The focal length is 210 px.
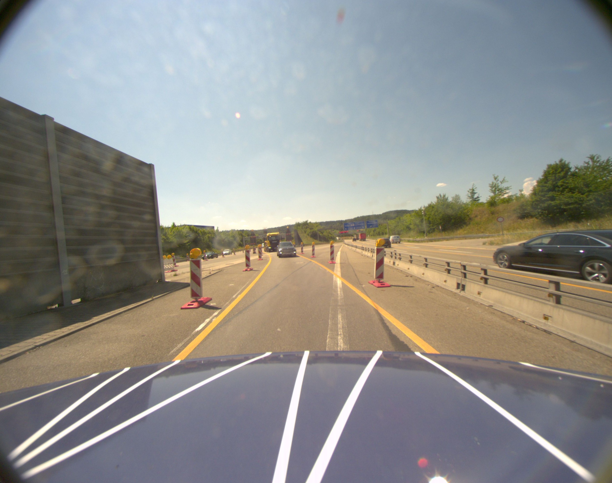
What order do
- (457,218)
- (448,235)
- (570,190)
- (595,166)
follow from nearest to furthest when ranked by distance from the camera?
(595,166)
(570,190)
(448,235)
(457,218)

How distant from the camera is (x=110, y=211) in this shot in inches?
325

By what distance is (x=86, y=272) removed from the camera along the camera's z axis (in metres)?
7.20

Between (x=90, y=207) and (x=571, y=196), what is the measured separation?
1947 inches

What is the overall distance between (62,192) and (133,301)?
4042mm

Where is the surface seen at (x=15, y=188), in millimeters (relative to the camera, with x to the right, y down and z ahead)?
(-7778, -1469, 5730)

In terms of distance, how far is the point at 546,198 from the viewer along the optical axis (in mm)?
33140

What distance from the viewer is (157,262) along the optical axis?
10287 millimetres

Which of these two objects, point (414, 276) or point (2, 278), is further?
point (414, 276)

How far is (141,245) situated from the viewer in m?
9.56

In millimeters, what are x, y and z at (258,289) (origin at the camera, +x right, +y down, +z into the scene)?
(-1866, 1716, 8186)

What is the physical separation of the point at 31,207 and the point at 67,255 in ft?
5.23

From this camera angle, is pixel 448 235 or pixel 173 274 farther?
pixel 448 235

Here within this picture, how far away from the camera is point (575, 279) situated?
22.3 feet

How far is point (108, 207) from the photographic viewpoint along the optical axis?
822cm

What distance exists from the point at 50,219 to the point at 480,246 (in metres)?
31.4

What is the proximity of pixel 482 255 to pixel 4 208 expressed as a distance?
866 inches

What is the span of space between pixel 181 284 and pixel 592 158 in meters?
51.6

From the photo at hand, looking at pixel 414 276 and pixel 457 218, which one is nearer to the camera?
pixel 414 276

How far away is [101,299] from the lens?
7.57 metres

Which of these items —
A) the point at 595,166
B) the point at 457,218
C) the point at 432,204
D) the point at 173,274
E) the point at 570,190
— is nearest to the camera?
the point at 173,274

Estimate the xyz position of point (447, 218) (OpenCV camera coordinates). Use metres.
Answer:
(32.34, -5.96, 49.42)

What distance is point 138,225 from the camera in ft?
31.2
